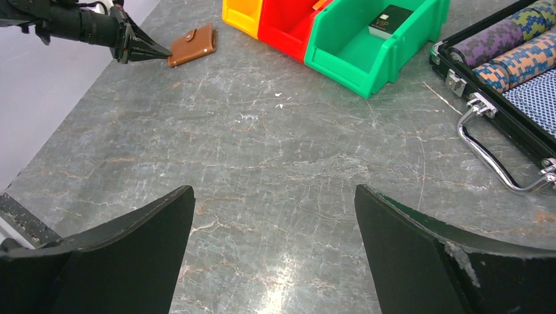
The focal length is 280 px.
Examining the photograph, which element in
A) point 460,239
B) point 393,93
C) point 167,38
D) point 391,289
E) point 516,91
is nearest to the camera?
point 460,239

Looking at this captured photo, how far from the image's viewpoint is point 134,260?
87 mm

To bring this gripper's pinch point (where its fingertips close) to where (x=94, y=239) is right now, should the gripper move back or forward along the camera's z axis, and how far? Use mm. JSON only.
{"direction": "back", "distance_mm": 73}

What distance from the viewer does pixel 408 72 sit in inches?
15.40

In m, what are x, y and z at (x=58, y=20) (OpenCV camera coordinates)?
(-0.360, -0.227, 0.461)

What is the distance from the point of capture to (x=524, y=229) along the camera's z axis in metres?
0.266

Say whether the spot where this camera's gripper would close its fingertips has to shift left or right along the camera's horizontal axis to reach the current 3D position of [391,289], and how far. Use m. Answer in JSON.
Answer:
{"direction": "right", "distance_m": 0.043}

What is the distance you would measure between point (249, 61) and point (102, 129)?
0.332 meters

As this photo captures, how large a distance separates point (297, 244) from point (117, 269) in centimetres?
27.2

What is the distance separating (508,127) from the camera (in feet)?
0.942

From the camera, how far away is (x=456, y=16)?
1.338ft

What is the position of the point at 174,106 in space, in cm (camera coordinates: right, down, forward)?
(-19.2, -9.7, 52.9)

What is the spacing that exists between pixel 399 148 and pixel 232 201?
0.744ft

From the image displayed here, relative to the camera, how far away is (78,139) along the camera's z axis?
58.7cm

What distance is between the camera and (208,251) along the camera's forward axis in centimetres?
36.5

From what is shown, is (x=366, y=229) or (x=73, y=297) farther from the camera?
(x=366, y=229)

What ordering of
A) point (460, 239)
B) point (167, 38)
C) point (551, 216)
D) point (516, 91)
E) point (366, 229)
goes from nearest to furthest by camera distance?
point (460, 239) → point (366, 229) → point (551, 216) → point (516, 91) → point (167, 38)

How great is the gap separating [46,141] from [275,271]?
61.5 cm

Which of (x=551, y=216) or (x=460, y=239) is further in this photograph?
(x=551, y=216)

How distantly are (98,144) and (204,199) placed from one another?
0.301 meters

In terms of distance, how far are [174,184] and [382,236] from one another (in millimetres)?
384

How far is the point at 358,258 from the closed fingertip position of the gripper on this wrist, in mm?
199

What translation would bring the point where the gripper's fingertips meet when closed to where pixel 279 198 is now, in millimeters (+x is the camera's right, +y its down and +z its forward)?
(5, 35, 218)

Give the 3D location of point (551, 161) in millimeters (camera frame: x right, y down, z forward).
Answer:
(247, 3, 252)

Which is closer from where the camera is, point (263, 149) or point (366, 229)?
point (366, 229)

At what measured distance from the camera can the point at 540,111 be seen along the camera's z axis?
11.04 inches

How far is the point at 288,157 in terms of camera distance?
391 millimetres
